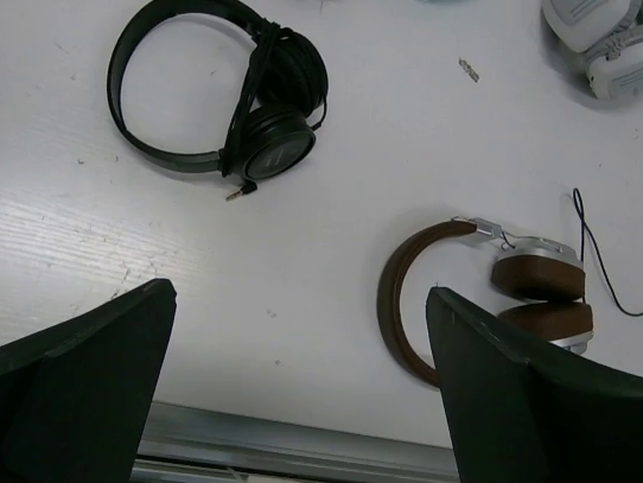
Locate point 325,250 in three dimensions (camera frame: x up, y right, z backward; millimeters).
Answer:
(-8, 4, -413)

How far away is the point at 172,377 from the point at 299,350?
0.103 meters

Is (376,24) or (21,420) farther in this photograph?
(376,24)

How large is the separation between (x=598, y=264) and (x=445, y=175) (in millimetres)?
220

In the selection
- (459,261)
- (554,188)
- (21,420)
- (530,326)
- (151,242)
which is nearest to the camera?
(21,420)

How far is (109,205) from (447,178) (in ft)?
1.032

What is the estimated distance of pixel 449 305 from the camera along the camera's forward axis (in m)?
0.124

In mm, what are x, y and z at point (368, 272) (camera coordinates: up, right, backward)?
(-28, 42, -425)

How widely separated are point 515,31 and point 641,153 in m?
0.227

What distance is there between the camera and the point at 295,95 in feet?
1.207

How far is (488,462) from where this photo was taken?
0.096 meters

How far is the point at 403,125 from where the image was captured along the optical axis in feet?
1.514

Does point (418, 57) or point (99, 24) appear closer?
point (99, 24)

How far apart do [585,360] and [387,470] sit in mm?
369

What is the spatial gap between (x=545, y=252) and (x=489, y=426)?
0.366 metres

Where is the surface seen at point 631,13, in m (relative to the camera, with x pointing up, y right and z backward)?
(0.235, 0.320, -0.478)

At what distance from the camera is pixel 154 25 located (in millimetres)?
378

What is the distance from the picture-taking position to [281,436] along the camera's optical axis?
37.8 cm

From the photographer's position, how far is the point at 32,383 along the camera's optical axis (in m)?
0.078

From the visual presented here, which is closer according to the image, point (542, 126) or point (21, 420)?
point (21, 420)

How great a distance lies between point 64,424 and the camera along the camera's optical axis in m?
0.088

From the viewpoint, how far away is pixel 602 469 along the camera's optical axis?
61 millimetres

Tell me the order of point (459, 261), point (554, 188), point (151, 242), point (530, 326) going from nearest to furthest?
point (151, 242), point (530, 326), point (459, 261), point (554, 188)
